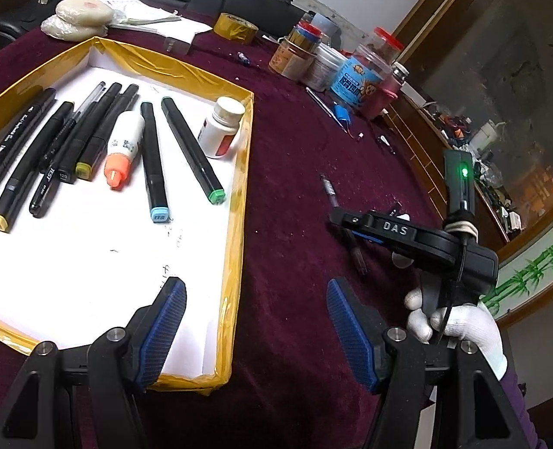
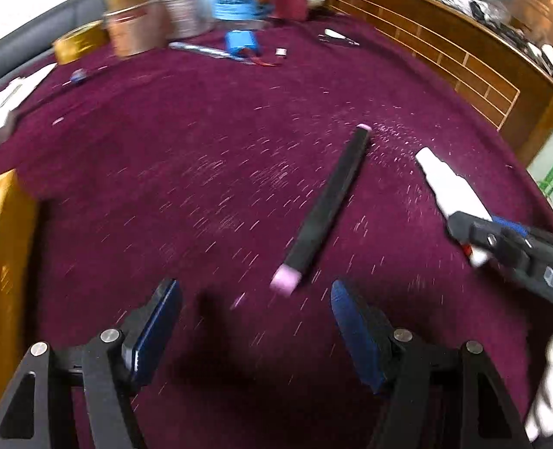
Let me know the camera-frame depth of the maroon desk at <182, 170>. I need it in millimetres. 179 millimeters.
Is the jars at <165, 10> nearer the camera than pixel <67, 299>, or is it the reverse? Pixel <67, 299>.
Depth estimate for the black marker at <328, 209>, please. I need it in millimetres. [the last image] 152 millimeters.
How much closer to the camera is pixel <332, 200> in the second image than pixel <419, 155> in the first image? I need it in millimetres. 963 millimeters.
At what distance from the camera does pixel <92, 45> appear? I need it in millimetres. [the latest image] 319 millimeters.
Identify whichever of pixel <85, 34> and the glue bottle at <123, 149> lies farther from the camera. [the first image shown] Pixel <85, 34>.
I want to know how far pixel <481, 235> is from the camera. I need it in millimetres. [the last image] 120 millimeters.
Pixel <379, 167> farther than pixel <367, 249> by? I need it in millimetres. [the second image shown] 37 millimeters.
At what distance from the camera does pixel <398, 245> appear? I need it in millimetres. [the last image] 158 millimeters.
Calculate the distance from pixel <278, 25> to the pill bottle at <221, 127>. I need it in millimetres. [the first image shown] 1500 millimeters.
